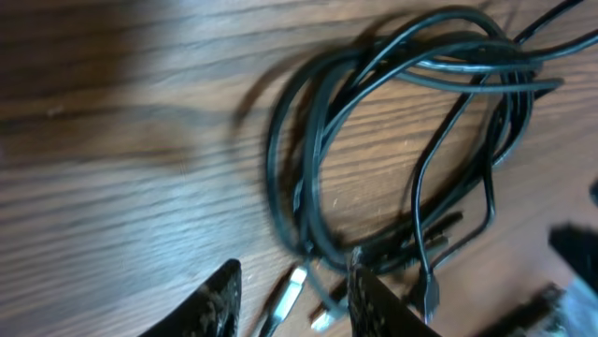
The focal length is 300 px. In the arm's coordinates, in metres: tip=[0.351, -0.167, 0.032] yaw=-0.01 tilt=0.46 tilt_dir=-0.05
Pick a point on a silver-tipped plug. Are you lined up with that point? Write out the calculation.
Silver-tipped plug: at (291, 286)
Spot straight below the gripper: (252, 205)
Gap right in the picture: about 0.018 m
Gap up in the picture: about -0.058 m
Picture right, in the arm's axes = (cos(yaw), sin(yaw)) = (cos(-0.01), sin(-0.01)) = (1.000, -0.010)
Picture up, in the arm's axes = (-sin(yaw), cos(yaw)) = (0.010, 1.000)
Move = gap right * picture right + gap up * picture up = 0.018 * (1.000, -0.010) + (-0.058) * (0.010, 1.000) = (0.017, -0.058) m
New position = tip + move = (0.351, -0.167) + (0.017, -0.058) = (0.368, -0.225) m
Distance to move = sqrt(0.017^2 + (-0.058)^2) = 0.060 m
Lined up (within 0.02 m)? 0.060 >= 0.02, so no
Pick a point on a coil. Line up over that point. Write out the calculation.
Coil: at (309, 168)
Spot straight below the gripper: (252, 205)
Gap right in the picture: about 0.023 m
Gap up in the picture: about 0.015 m
Picture right, in the arm's axes = (cos(yaw), sin(yaw)) = (cos(-0.01), sin(-0.01)) = (1.000, -0.010)
Picture up, in the arm's axes = (-sin(yaw), cos(yaw)) = (0.010, 1.000)
Move = gap right * picture right + gap up * picture up = 0.023 * (1.000, -0.010) + 0.015 * (0.010, 1.000) = (0.023, 0.015) m
New position = tip + move = (0.351, -0.167) + (0.023, 0.015) = (0.374, -0.152) m
Distance to move = sqrt(0.023^2 + 0.015^2) = 0.027 m
Lined up already (within 0.02 m)? 0.027 >= 0.02, so no
